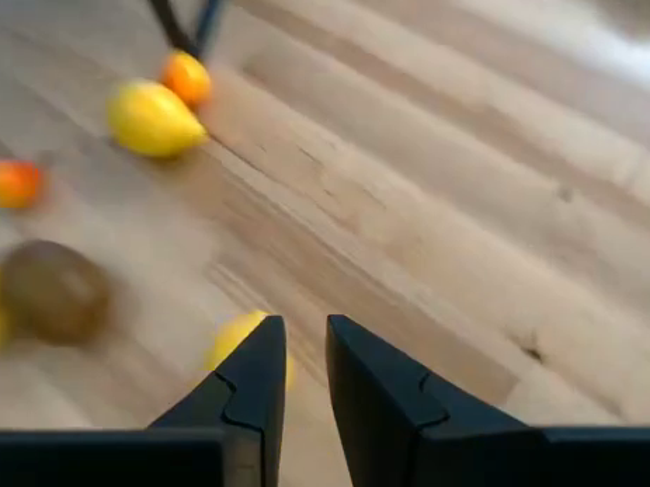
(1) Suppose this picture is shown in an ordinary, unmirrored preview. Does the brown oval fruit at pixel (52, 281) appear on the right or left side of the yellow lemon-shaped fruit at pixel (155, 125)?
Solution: left
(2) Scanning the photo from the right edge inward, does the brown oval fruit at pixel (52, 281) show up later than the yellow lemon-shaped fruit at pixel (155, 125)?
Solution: yes
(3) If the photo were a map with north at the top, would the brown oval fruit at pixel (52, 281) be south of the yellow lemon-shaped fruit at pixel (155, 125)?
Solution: yes
